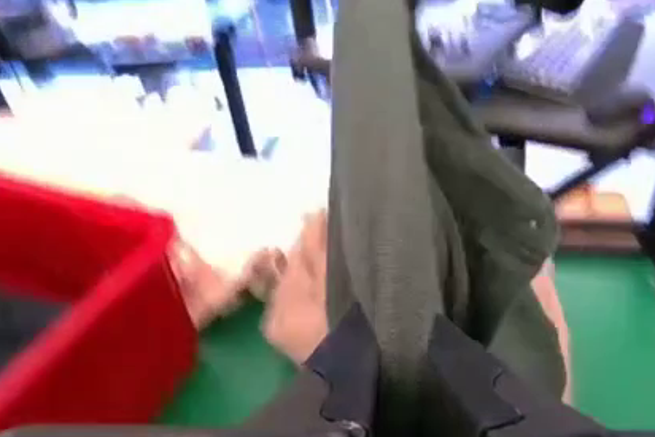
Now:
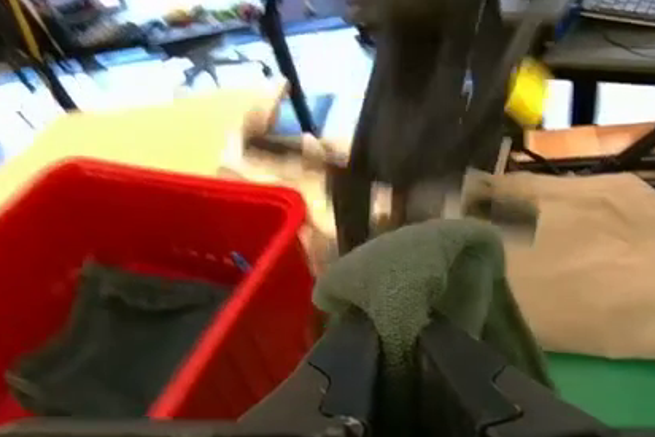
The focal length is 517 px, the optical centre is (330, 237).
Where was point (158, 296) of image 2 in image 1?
[13, 315]
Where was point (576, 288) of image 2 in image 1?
hidden
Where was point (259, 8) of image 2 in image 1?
[210, 43]
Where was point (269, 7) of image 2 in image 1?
[221, 42]
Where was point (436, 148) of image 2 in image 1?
moved
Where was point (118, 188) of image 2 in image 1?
out of view
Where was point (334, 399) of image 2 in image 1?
on the gripper
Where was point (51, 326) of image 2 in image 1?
out of view
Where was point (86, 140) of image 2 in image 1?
out of view
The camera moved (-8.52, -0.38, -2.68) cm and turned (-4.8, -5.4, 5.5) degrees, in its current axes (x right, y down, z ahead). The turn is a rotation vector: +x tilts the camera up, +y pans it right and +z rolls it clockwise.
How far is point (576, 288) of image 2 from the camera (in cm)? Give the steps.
Same point in image 1: hidden, so can't triangulate
Depth by eye ≈ 57.6 cm
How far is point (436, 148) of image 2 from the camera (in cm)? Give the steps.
Same point in image 1: it moved, so can't triangulate
Depth by eye ≈ 28.6 cm
